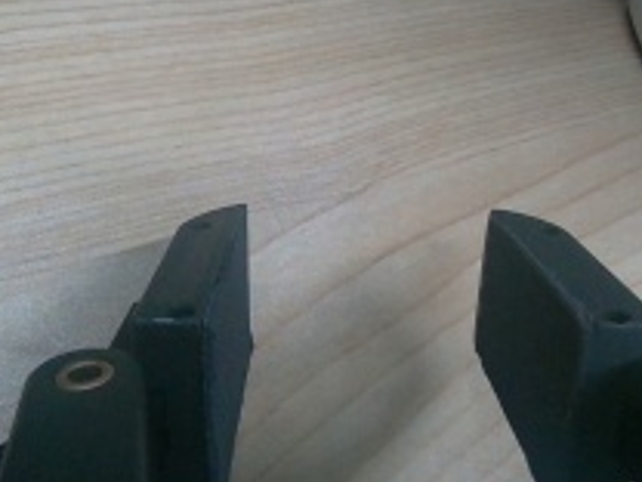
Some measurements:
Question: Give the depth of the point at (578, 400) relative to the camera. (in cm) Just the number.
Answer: 7.4

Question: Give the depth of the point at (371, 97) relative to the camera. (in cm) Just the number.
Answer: 15.0

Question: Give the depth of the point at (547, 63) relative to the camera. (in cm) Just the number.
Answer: 17.4

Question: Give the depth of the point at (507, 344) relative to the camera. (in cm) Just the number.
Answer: 9.2

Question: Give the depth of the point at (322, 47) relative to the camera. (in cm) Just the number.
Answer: 15.3

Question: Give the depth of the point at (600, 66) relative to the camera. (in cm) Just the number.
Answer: 18.0

